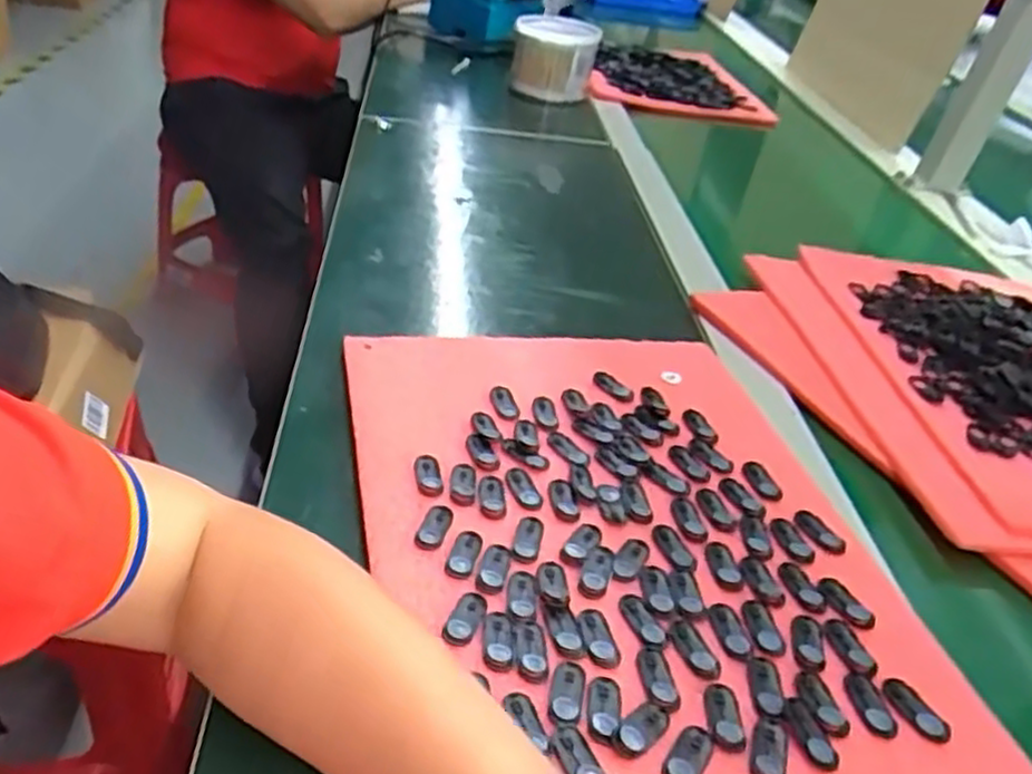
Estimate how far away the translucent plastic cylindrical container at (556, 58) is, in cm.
107.6
